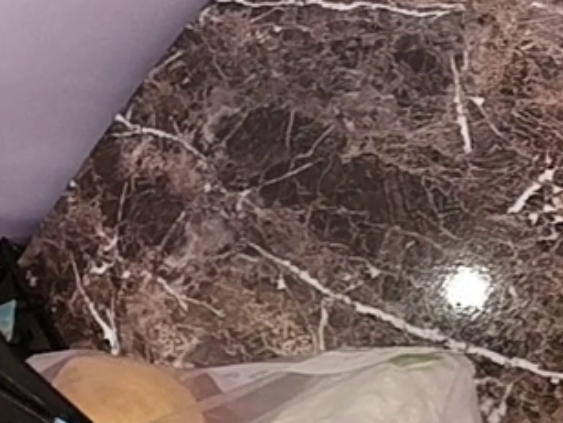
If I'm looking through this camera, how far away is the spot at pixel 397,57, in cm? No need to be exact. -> Approx. 47cm.
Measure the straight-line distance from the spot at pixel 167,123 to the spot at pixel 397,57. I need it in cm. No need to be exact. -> Approx. 23cm.
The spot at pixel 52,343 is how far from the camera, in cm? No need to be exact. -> Approx. 55cm.
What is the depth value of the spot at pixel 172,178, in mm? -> Approx. 550mm.
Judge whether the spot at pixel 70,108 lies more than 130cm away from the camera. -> No.
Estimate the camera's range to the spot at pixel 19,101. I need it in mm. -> Approx. 604mm.
